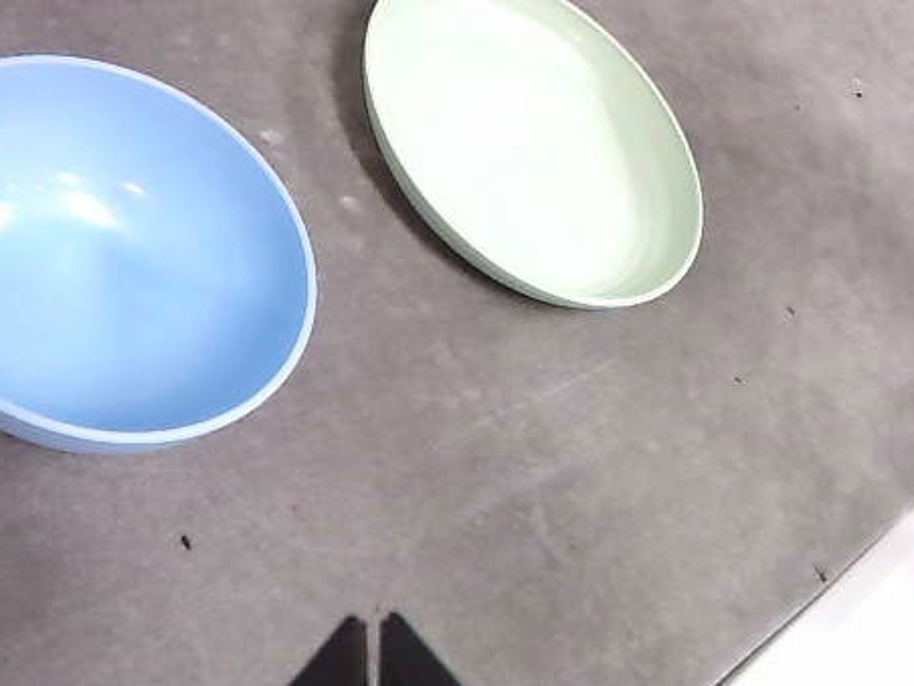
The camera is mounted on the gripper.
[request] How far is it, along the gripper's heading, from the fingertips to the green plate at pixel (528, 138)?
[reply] The green plate at pixel (528, 138) is 39.9 cm ahead.
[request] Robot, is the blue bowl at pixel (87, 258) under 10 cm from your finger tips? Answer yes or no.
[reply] no
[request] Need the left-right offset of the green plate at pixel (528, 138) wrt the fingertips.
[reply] 8.0 cm to the right or so.
